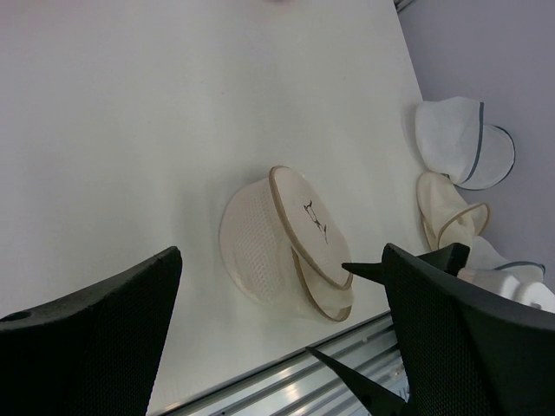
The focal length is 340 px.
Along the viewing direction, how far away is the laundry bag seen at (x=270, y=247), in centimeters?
35.7

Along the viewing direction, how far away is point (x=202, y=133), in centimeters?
41.4

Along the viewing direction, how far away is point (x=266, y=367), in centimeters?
39.4

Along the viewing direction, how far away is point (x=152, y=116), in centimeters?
37.9

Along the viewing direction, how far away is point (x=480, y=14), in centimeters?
76.2

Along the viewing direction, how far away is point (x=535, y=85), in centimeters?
69.4

